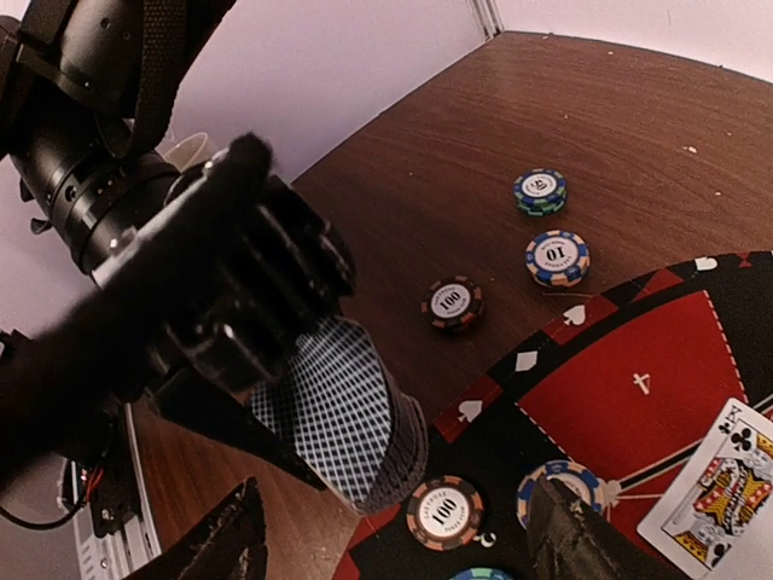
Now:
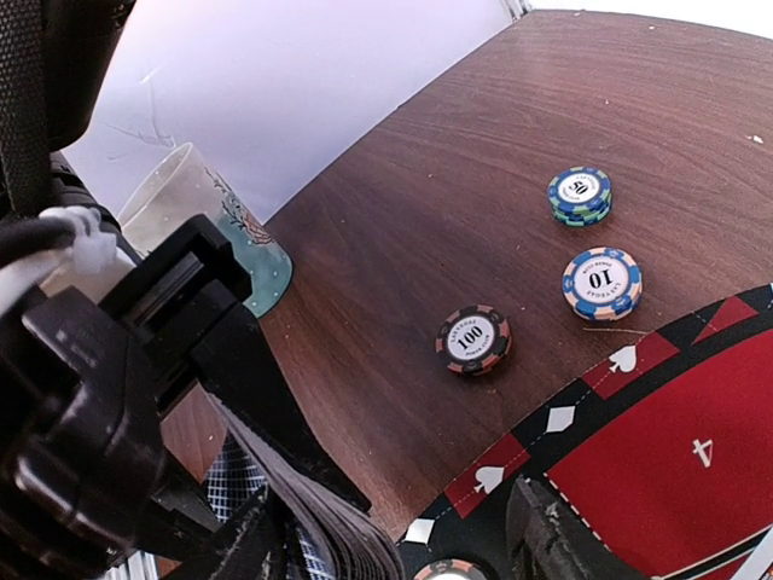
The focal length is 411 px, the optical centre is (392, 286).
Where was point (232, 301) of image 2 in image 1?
moved
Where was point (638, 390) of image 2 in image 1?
[587, 338]
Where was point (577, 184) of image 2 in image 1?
[538, 182]
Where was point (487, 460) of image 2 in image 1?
[468, 396]
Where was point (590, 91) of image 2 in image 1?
[551, 106]
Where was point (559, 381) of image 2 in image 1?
[524, 332]
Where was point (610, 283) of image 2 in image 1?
[563, 256]
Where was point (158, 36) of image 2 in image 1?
hidden
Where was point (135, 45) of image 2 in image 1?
hidden
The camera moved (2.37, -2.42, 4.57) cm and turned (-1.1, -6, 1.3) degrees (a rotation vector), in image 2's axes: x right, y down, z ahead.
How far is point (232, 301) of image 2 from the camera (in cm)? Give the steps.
In image 1: it moved, so can't triangulate
Depth by eye ≈ 10.4 cm
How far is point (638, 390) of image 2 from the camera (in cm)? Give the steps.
In image 1: (587, 338)
Lens distortion: too large to triangulate
Depth by eye ≈ 15.7 cm
